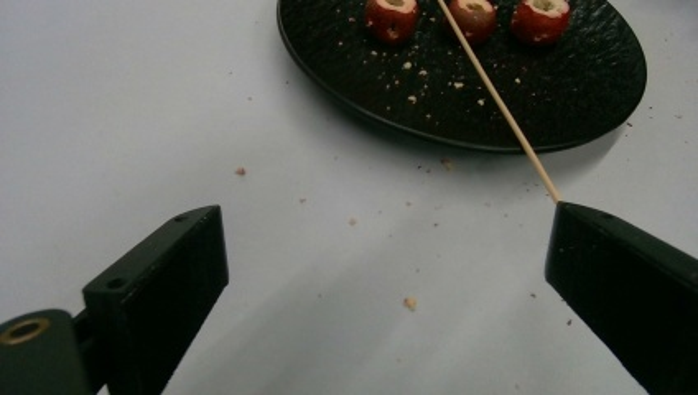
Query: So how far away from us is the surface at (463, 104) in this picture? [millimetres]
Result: about 180 mm
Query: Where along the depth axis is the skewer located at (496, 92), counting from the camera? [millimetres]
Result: about 183 mm
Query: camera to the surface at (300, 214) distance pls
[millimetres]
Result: about 153 mm
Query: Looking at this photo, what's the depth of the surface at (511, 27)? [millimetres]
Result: about 218 mm
